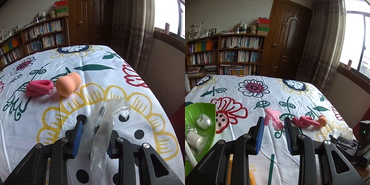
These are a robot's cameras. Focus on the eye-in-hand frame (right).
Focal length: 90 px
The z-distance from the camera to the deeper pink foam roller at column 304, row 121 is 10in.
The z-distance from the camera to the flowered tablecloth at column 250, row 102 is 12in.
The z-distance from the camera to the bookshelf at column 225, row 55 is 49in.
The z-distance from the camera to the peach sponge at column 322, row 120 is 11in.
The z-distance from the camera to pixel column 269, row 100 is 14in.
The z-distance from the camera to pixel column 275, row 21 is 50in.
